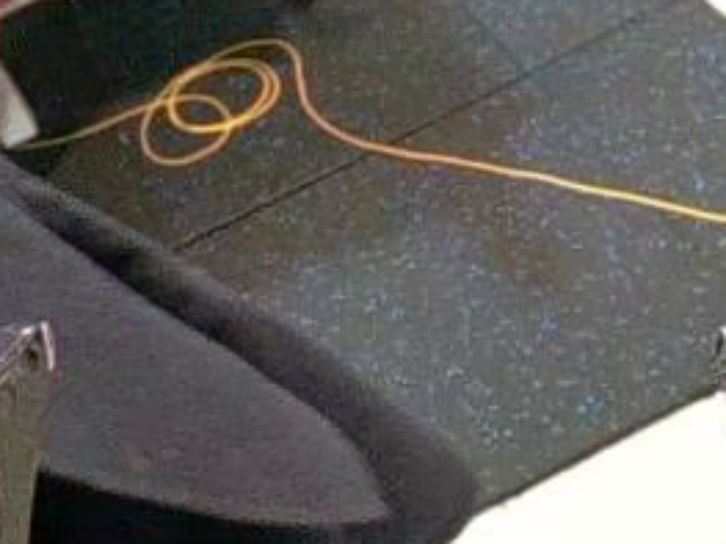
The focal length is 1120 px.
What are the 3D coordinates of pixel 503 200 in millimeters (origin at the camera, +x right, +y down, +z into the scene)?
(135, -70, 1098)

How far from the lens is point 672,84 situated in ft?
3.724

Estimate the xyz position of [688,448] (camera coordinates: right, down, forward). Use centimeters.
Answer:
(25.1, 13.6, 89.7)

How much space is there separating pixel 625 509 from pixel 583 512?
0.102 feet

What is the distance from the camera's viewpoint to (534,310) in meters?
1.012

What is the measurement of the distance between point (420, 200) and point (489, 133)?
105 millimetres

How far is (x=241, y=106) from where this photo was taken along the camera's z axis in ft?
4.283

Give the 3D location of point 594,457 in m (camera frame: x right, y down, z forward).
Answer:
(0.183, 0.146, 0.916)

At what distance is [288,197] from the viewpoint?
118.8 centimetres

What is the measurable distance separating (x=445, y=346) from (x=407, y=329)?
44 millimetres

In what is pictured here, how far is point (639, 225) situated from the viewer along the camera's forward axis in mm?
1044

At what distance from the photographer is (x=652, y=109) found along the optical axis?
112.2 cm

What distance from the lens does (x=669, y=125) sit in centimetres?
110.4

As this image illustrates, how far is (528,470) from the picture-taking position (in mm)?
922

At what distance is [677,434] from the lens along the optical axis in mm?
907
